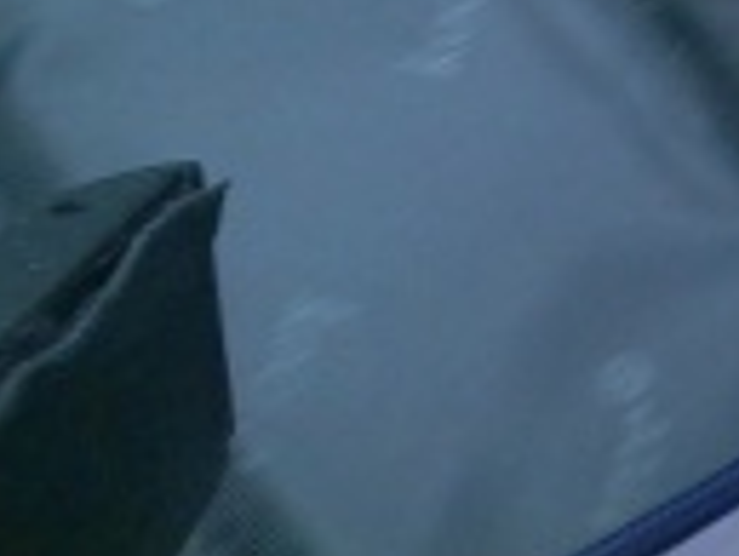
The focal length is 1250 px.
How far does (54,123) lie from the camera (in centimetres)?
19.5

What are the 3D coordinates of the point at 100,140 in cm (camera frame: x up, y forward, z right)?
(2.0, 19.3, -3.8)

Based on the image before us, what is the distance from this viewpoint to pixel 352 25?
0.650ft

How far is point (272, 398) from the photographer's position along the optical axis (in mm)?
174

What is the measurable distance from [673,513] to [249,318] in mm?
72

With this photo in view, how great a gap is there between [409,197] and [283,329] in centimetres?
2.7

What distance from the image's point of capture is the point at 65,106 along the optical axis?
0.644 feet

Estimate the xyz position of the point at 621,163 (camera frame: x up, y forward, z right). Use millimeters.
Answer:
(17, 185, 38)

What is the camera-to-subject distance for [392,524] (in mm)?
164

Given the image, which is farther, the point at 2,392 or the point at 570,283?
the point at 570,283

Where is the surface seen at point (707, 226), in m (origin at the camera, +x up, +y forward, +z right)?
(0.008, 0.179, 0.050)

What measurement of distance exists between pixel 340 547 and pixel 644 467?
0.133 feet

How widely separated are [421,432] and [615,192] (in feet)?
0.153

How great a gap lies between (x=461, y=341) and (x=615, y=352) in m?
0.022

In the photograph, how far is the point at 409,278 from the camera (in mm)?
180

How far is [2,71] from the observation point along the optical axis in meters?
0.199

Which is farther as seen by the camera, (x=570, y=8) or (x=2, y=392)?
(x=570, y=8)

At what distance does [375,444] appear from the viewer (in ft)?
0.556

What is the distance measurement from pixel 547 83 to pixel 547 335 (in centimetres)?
4.2

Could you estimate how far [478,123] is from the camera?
0.190 meters
